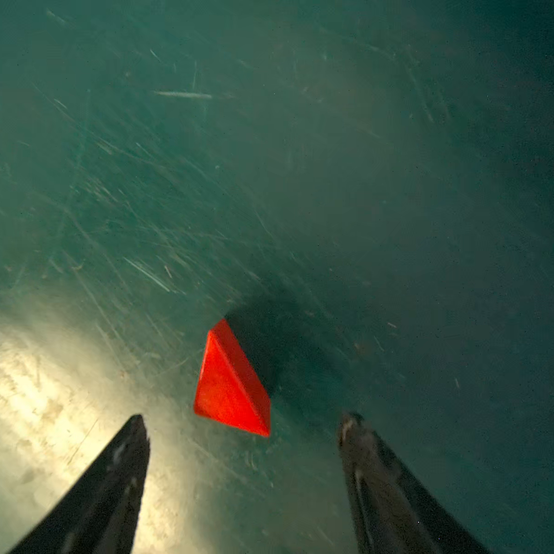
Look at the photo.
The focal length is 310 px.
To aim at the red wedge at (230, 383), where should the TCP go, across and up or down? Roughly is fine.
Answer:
left 1 centimeter, up 1 centimeter
